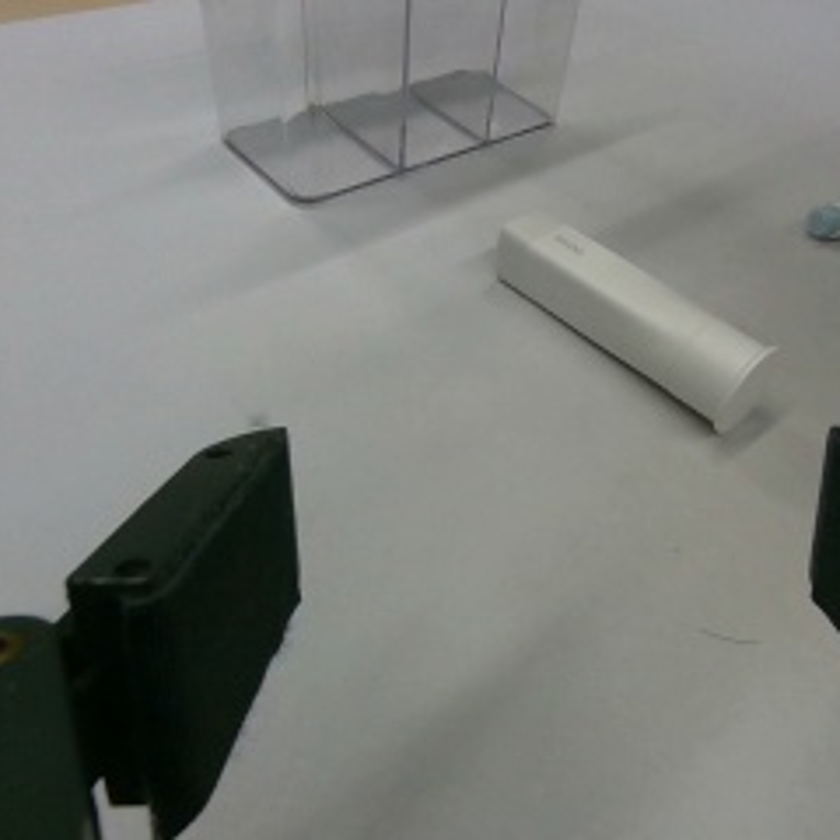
[INFO] the white cylindrical tube at pixel (596, 292) physical width: 24 mm.
[INFO] the white cylindrical tube at pixel (596, 292) overall length: 90 mm.
